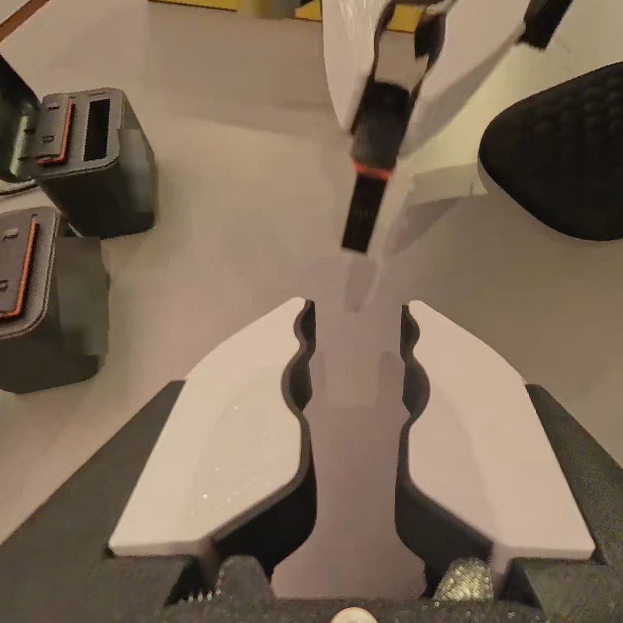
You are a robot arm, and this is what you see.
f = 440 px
### Range to the battery near (367, 194)? Report lengths in centimeters. Reply in plain English.
The depth is 13.9 centimeters.

### Find the distance between the battery near (367, 194) and the point at (618, 521). Report lengths in centimeters. Reply in plain English.
It's about 10.9 centimeters.

### How distant is the point at (227, 541) from the point at (48, 506)? Report lengths in centimeters. Reply in plain English.
Around 2.9 centimeters.

### How big is the depth gap between the point at (461, 93) and the point at (227, 541)? Report lengths in centimeters. Reply in plain English.
by 8.3 centimeters

